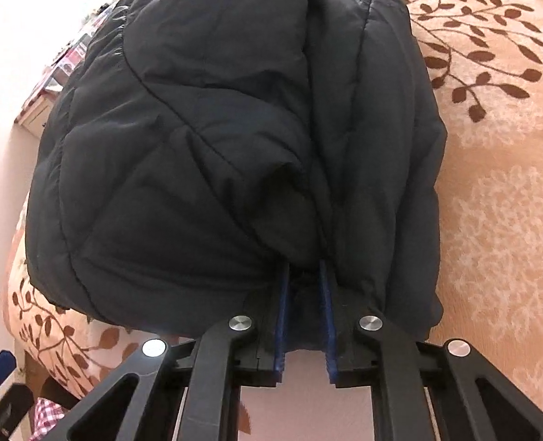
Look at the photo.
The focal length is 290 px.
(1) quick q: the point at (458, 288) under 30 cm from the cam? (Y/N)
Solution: Y
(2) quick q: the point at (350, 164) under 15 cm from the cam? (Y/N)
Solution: Y
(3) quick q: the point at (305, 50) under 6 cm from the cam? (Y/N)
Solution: N
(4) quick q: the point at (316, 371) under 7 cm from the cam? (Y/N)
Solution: N
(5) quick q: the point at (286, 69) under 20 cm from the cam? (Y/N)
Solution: Y
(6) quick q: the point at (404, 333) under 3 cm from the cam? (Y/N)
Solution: N
